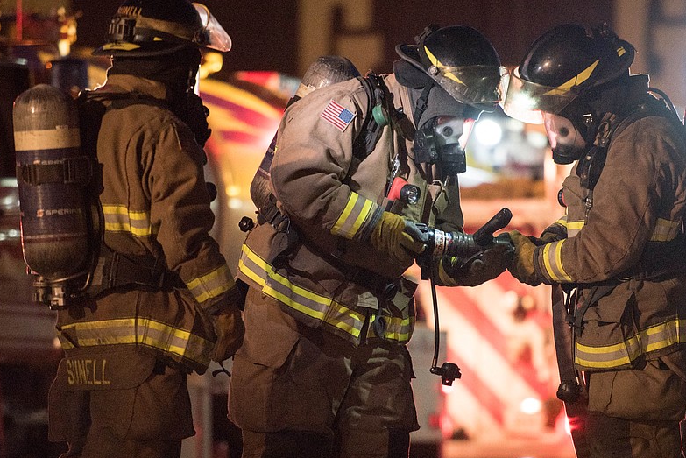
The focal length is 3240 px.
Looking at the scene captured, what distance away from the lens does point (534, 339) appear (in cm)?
1980

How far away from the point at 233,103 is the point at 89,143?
8073 mm

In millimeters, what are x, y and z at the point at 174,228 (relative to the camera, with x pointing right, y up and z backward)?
(-510, 3, -9816)

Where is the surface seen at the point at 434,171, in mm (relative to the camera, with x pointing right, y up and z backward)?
(313, 197, -11023)

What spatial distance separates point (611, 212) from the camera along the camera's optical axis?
10410 millimetres

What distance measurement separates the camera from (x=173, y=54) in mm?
10402

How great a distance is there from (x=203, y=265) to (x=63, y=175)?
0.51 metres

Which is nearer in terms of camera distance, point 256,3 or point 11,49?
point 11,49

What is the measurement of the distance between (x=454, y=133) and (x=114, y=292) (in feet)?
4.81

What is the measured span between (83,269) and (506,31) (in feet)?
66.5

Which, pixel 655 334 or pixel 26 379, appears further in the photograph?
pixel 26 379

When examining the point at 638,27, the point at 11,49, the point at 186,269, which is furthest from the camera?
the point at 638,27

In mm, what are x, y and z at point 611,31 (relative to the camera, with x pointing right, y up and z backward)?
(930, 687, -11222)

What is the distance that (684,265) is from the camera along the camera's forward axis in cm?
1090

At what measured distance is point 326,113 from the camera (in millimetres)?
10516

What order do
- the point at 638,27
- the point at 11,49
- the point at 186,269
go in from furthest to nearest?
the point at 638,27, the point at 11,49, the point at 186,269

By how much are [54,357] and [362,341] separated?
201 inches

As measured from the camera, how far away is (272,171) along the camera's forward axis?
10587 mm

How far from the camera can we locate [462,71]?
1075cm

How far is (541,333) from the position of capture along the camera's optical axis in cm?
1979

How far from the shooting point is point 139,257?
33.0ft

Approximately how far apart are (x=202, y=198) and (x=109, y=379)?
629 mm

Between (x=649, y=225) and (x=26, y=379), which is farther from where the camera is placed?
(x=26, y=379)
